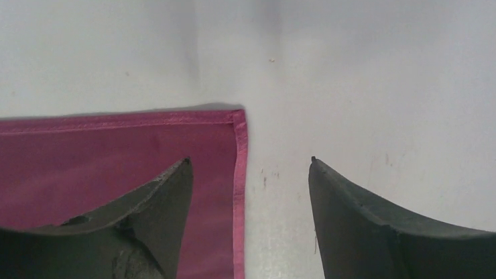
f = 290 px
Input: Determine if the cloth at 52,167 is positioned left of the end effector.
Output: Yes
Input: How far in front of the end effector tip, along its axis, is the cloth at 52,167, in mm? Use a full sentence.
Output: The forward offset of the cloth at 52,167 from the gripper's fingertips along the tool axis is 11 millimetres.
